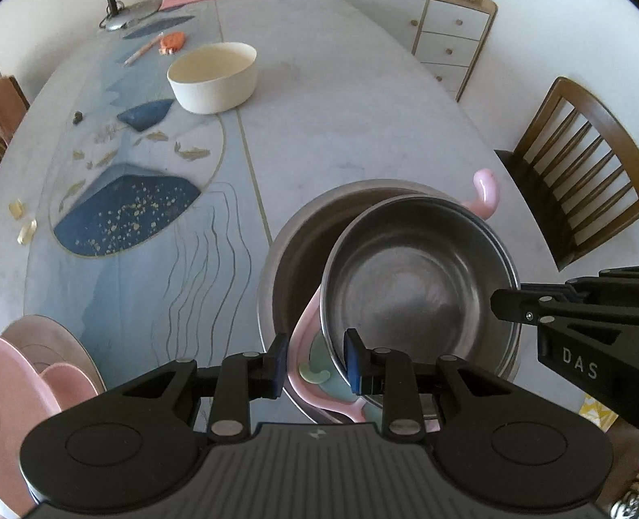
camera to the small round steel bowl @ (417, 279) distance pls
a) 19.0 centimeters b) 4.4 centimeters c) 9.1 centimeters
a
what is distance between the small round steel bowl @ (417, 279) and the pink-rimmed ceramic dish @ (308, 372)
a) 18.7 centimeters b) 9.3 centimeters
b
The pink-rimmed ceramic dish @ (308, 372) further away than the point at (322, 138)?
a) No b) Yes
a
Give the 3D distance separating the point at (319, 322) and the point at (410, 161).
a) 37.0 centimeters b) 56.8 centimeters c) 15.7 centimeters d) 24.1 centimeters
d
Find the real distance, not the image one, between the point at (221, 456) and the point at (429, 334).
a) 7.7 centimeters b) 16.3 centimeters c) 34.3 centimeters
b
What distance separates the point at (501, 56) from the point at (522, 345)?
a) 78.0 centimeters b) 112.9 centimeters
b
